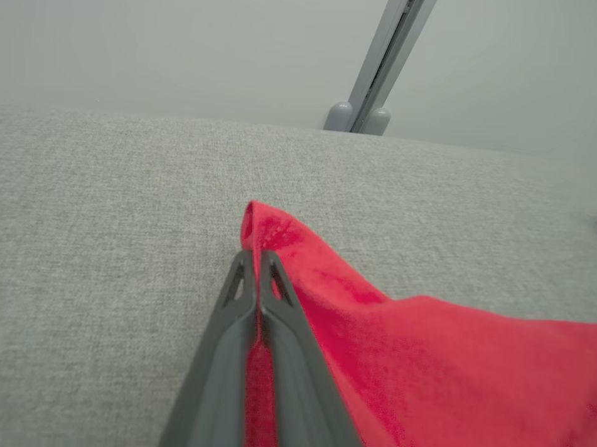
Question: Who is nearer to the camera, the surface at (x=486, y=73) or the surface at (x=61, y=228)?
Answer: surface at (x=61, y=228)

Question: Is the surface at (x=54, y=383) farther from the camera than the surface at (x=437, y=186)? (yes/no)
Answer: no

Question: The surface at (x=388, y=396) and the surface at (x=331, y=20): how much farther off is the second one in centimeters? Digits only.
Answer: 35.1

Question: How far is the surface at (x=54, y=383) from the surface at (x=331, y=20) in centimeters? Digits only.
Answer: 52.2

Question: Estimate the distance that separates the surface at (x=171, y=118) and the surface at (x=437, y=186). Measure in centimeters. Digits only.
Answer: 18.7

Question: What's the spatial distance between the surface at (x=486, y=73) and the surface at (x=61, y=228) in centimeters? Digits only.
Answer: 65.9

